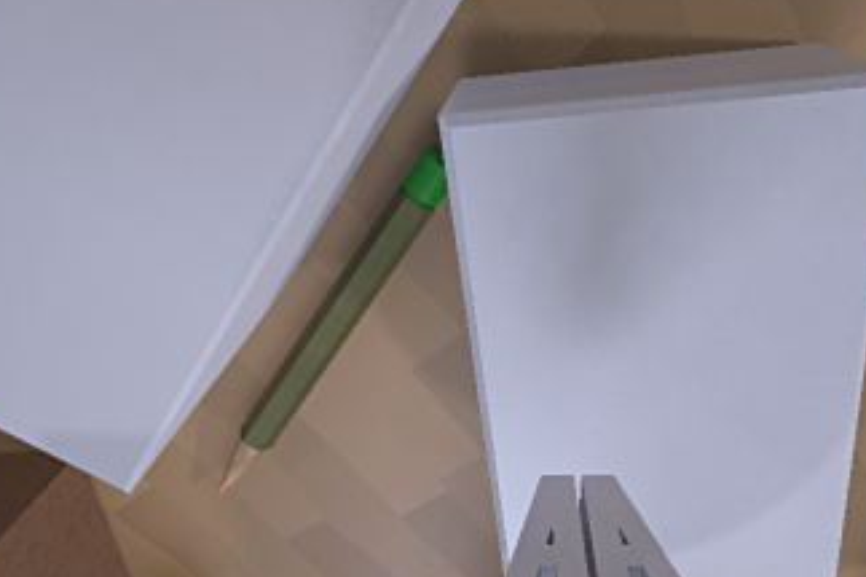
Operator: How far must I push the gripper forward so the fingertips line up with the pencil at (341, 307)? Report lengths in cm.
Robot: Approximately 4.8 centimeters.
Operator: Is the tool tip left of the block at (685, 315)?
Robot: Yes.
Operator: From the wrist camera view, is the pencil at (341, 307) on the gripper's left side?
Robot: Yes.
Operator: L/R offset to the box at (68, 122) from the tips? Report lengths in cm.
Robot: 4.9 centimeters to the left or so.
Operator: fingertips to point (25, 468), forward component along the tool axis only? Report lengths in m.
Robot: Still 0.051 meters.
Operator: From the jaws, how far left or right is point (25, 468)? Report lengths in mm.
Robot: Something like 113 millimeters to the left.
